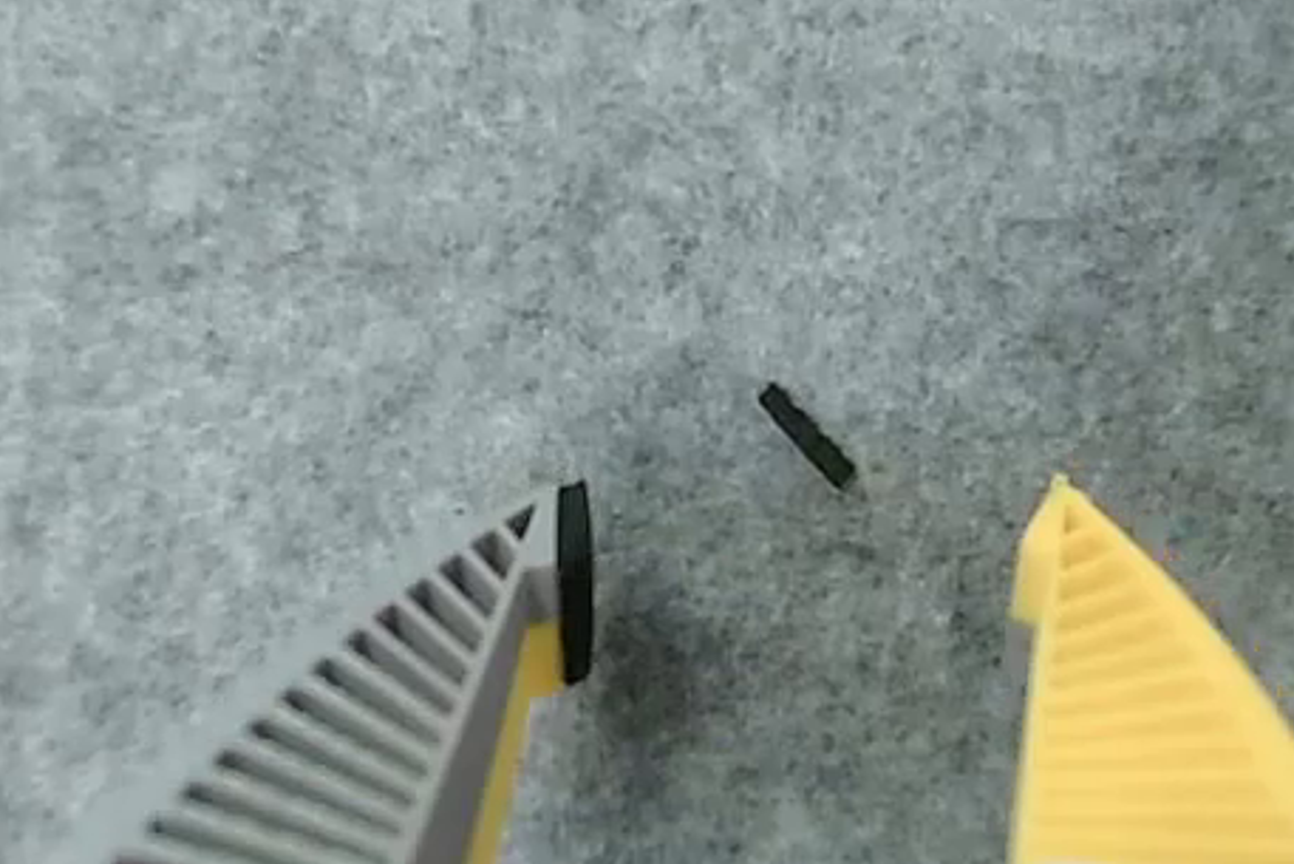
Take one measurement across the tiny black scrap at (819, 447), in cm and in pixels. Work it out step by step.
Actual size ~ 1.3 cm
Edges: (764, 389), (851, 482)
Size in the image = sqrt((851 - 764)**2 + (482 - 389)**2) = 127 px
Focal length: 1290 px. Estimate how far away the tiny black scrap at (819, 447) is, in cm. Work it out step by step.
Distance from the camera = focal length * actual size / size in the image = 1290 * 1.3 / 127 = 13.2 cm
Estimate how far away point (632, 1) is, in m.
0.138
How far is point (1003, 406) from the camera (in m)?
0.136
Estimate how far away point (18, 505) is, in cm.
13.1
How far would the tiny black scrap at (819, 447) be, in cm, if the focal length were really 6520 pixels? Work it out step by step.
Distance from the camera = focal length * actual size / size in the image = 6520 * 1.3 / 127 = 66.7 cm
